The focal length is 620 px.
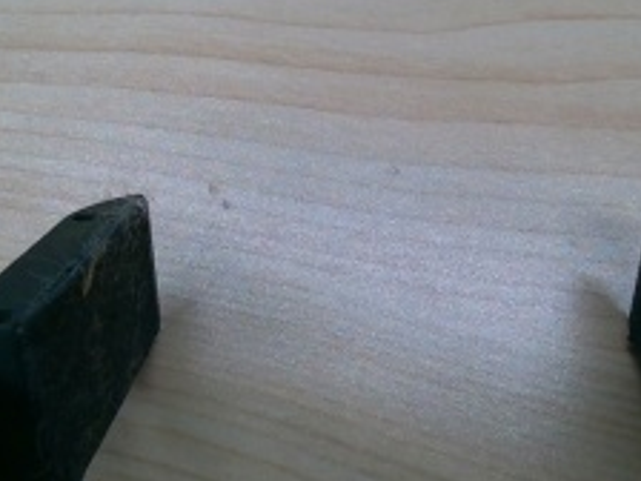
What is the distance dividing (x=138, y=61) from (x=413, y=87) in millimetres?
56

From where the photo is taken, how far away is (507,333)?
0.10 meters

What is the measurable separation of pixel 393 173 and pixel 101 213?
0.178 ft

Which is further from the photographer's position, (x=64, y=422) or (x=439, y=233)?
(x=439, y=233)

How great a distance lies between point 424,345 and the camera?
10.1cm

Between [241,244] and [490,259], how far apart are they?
4.3cm

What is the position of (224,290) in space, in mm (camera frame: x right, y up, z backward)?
(-16, -8, -106)

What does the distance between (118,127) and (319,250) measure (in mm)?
47

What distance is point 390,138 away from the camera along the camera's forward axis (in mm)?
118

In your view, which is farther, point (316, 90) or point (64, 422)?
point (316, 90)

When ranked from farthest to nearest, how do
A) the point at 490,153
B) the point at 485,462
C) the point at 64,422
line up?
the point at 490,153, the point at 485,462, the point at 64,422

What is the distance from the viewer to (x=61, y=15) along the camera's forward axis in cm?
13.3

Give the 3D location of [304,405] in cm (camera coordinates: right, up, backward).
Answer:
(-0.2, -2.5, -9.8)

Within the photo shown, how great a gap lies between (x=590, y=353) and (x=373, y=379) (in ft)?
0.12

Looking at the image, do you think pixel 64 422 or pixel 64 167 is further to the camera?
pixel 64 167

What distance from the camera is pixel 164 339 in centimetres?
10.3

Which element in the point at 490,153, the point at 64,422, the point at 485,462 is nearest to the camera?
the point at 64,422

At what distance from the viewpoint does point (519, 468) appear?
93mm

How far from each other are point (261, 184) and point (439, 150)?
0.111 ft

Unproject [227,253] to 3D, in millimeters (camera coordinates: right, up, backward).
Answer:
(-16, -2, -109)

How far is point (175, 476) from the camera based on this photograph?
0.09 meters

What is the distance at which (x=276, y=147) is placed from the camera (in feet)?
0.39

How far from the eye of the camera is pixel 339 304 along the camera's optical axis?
10.5 cm
